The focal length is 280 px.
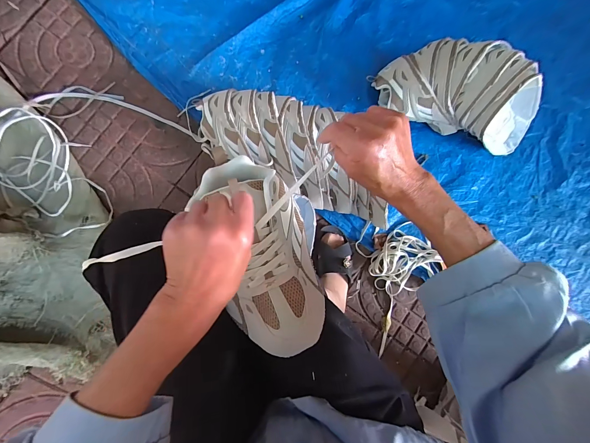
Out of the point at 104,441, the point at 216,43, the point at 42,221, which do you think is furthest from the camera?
the point at 216,43

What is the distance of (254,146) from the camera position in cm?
58.7

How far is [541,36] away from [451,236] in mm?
944

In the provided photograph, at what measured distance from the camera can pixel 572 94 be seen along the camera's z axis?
77.2 centimetres

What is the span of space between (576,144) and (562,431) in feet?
2.92

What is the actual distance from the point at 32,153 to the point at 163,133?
0.928 feet

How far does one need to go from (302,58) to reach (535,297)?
723 millimetres

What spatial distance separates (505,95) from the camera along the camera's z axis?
1.890 feet

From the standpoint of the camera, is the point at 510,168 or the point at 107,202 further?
the point at 510,168

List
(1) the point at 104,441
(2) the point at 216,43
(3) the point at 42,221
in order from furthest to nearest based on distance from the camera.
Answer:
(2) the point at 216,43, (3) the point at 42,221, (1) the point at 104,441

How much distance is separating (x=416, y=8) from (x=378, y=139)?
795mm

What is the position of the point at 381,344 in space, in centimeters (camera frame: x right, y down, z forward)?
(22.0, 31.4, 71.2)

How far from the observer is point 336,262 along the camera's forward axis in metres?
0.65

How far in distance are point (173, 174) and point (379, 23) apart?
0.69 meters

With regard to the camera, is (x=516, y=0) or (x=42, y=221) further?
(x=516, y=0)

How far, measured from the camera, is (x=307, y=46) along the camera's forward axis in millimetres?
740

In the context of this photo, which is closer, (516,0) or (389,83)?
(389,83)

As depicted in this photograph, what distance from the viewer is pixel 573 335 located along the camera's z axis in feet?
0.79

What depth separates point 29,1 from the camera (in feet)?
2.23

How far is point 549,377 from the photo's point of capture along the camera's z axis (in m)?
0.23

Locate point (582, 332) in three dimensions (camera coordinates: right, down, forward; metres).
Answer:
(0.252, 0.098, 0.245)

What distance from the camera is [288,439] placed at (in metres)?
0.31

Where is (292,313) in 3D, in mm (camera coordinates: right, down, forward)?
(-3, 104, 315)
